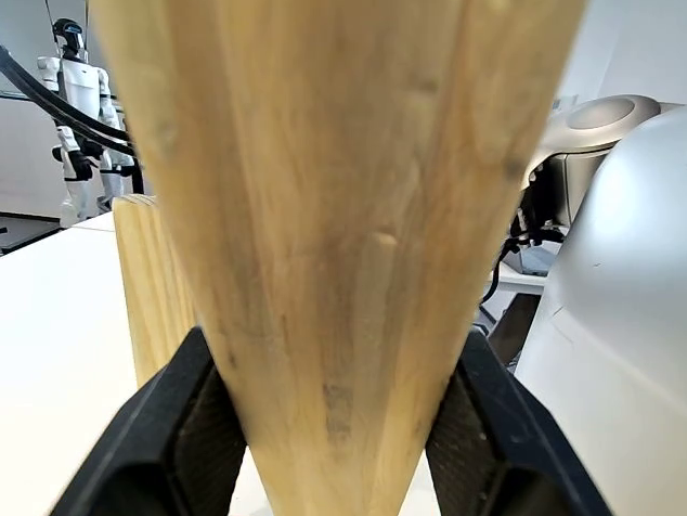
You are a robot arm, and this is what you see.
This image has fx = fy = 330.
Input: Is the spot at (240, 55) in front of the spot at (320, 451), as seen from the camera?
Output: yes
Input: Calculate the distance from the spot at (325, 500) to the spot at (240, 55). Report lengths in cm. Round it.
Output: Estimated: 9 centimeters.
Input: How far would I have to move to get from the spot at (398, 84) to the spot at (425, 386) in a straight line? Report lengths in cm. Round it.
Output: ~5 centimeters
